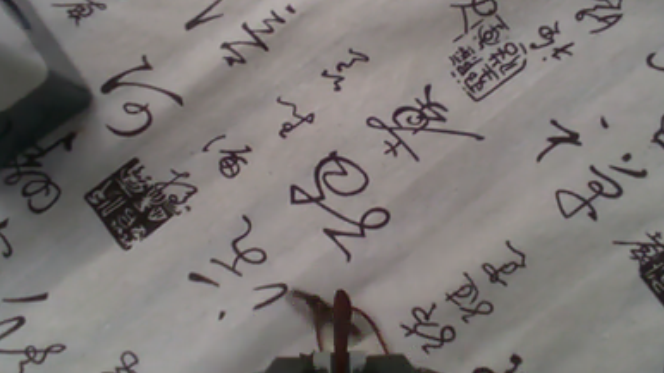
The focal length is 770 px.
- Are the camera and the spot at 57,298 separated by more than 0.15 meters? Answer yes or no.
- Yes
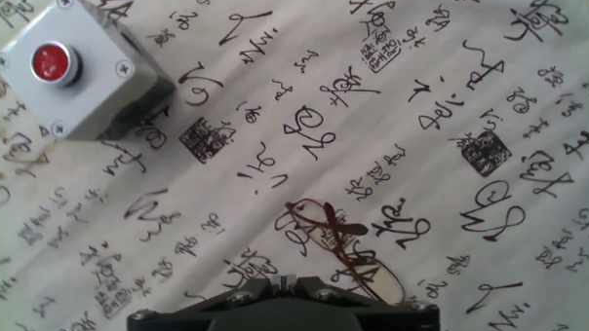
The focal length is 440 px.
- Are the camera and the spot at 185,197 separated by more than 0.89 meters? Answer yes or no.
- No
